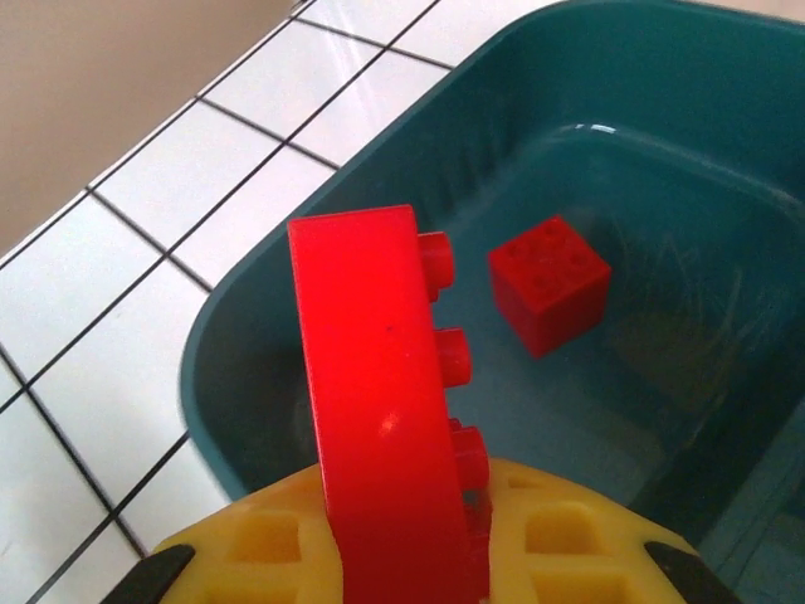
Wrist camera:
which direction in depth does the long red lego at <377, 403> travel to get to the red cube at <549, 282>: farther from the camera or closer to it?
farther

To reach the long red lego at <377, 403>, which vertical direction in the picture must the red cube at <549, 282> travel?
down

Seen from the wrist camera, is moving the long red lego at <377, 403> toward the red cube at <549, 282> a move to the right or to the left?
right

